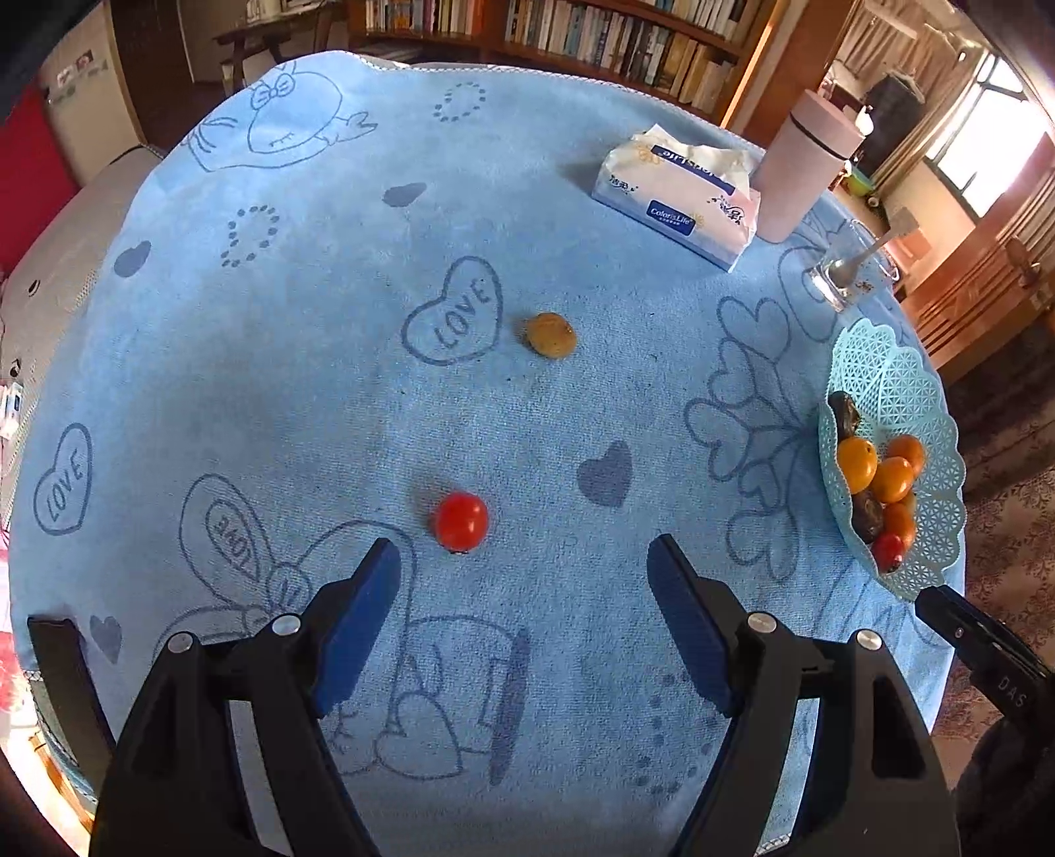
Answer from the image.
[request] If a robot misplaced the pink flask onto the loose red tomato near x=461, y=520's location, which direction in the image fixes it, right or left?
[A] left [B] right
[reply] [B]
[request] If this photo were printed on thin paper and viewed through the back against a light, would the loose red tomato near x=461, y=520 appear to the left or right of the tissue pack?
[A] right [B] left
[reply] [A]
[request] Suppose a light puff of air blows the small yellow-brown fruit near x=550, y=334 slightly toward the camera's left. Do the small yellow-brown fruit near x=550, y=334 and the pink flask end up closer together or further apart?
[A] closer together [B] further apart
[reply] [B]
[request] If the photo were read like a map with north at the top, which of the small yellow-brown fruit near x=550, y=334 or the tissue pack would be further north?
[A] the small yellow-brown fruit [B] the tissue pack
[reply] [B]
